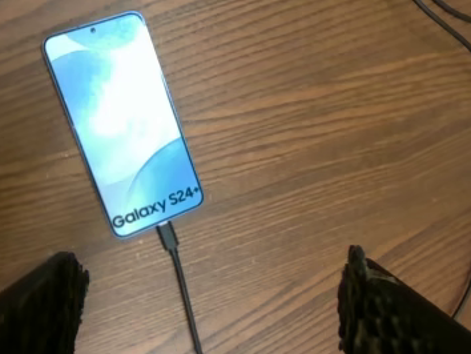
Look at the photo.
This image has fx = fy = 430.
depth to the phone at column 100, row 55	12 in
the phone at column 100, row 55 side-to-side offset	Left 3 in
